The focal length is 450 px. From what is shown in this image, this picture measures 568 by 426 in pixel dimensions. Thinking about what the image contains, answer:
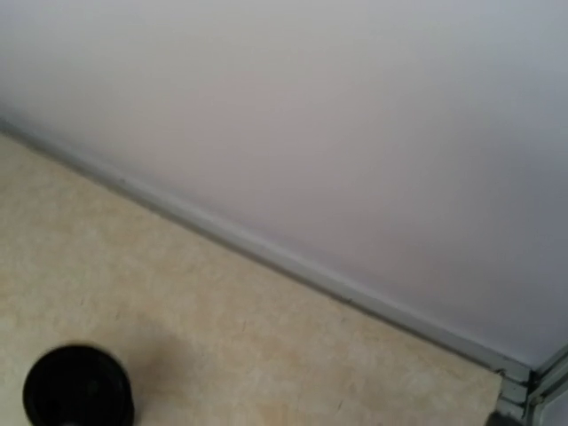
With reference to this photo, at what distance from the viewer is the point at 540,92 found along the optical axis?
0.330 metres

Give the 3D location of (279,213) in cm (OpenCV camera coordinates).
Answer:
(-0.1, 0.0, 56.0)

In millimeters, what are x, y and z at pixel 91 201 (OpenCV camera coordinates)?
(-267, -16, 617)

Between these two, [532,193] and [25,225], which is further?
[25,225]

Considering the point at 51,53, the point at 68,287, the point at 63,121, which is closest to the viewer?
the point at 68,287

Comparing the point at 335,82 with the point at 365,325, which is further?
the point at 365,325

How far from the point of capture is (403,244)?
0.495m

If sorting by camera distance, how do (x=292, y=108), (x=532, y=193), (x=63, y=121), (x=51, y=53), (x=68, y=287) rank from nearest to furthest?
1. (x=532, y=193)
2. (x=292, y=108)
3. (x=68, y=287)
4. (x=51, y=53)
5. (x=63, y=121)

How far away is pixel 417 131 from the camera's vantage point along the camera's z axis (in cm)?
40.6

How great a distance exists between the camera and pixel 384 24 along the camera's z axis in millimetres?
360

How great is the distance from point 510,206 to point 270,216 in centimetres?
28.7

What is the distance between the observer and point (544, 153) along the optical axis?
0.357 metres

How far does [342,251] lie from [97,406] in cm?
32.6

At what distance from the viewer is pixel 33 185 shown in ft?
2.054

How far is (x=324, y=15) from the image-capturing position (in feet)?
1.246

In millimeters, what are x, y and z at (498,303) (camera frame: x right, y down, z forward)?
(248, 102, 479)

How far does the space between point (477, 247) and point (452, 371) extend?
15.6 cm

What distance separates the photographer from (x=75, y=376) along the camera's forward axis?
358 millimetres

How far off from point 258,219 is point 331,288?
129 mm

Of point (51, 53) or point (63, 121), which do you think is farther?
point (63, 121)

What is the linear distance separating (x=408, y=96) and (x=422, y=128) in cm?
3.3

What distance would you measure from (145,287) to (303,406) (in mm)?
230

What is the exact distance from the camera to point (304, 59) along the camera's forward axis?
0.416 metres
